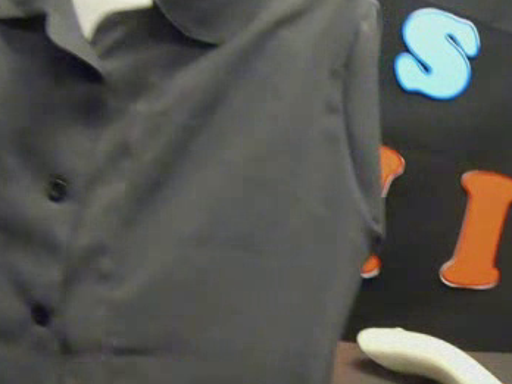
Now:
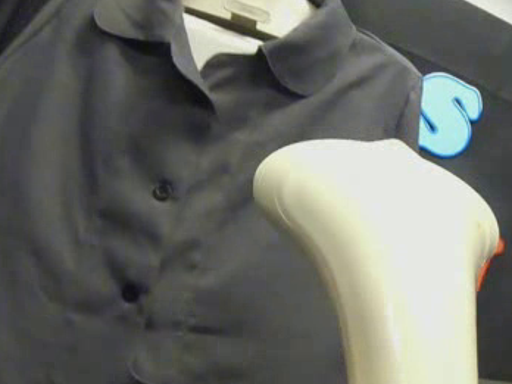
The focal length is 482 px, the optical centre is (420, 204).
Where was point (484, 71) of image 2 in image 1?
[476, 3]
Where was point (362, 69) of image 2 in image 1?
[293, 3]
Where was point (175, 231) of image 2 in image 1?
[76, 236]
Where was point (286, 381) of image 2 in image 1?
out of view
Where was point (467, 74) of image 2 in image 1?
[457, 7]
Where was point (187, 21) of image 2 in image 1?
out of view
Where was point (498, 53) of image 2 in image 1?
out of view
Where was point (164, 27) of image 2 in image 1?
out of view
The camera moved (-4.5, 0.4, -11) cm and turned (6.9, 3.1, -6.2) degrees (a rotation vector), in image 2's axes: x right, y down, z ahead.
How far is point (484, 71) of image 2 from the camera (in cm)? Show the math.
In image 1: (476, 3)
Lens distortion: too large to triangulate
Estimated depth ≈ 129.0 cm
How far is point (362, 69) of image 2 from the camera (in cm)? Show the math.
In image 1: (293, 3)
Lens distortion: too large to triangulate
Estimated depth ≈ 46.4 cm
